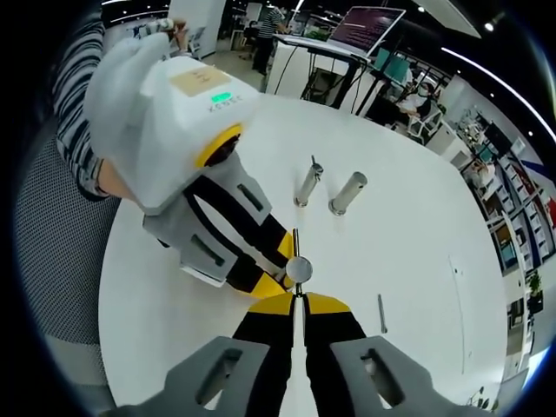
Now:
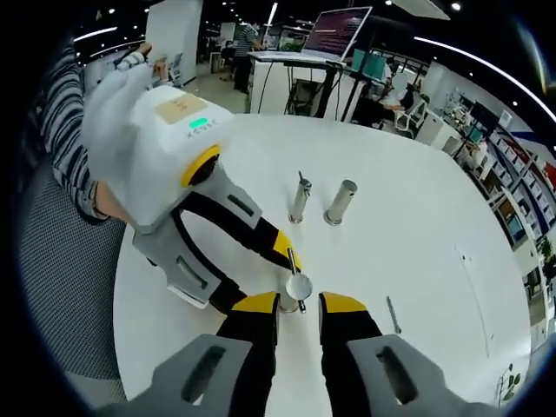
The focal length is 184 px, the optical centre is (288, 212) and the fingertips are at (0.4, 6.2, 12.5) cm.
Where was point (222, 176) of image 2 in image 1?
[236, 162]
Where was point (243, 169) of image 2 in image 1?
[255, 148]
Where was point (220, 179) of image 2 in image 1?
[233, 165]
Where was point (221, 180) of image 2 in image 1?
[233, 166]
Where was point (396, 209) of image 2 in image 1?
[399, 210]
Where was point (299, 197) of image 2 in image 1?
[308, 181]
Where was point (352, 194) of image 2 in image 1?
[361, 186]
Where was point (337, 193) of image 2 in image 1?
[346, 183]
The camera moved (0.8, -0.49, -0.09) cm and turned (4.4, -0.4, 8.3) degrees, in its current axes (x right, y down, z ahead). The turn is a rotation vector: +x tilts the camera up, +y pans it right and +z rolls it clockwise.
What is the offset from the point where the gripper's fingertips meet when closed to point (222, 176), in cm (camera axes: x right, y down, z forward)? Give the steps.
Match in image 1: (236, 162)
Lens distortion: small
Corrected for the turn = (236, 162) rotated by (-4.4, 0.4, -8.3) degrees = (233, 185)
Shift in x = 233 − 222 = 11 px
Pixels from centre = 233 − 288 = -55 px
Depth = (focal length × move right − pixels from centre × move ahead) / shift = (184 × 0.8 − (-55) × (-0.09)) / 11 = (147.2 − 4.95) / 11 = 142.25 / 11 = 12.9 cm
Right of the camera ≈ -4.9 cm
Down from the camera ≈ -2.6 cm
Offset = (right, down, depth) − fingertips = (-4.9, -2.6, 12.9) − (0.4, 6.2, 12.5) = (-5.3, -8.8, 0.4) cm
Between the fingers? no
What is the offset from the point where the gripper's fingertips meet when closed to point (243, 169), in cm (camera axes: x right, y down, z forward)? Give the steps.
Match in image 1: (255, 148)
Lens distortion: small
Corrected for the turn = (255, 148) rotated by (-4.4, 0.4, -8.3) degrees = (249, 169)
Shift in x = 249 − 243 = 6 px, too small to triangulate
Estimated depth ≈ 28.2 cm
Right of the camera ≈ -7.2 cm
Down from the camera ≈ -6.8 cm
Offset = (right, down, depth) − fingertips = (-7.2, -6.8, 28.2) − (0.4, 6.2, 12.5) = (-7.6, -13.0, 15.7) cm
Between the fingers? no
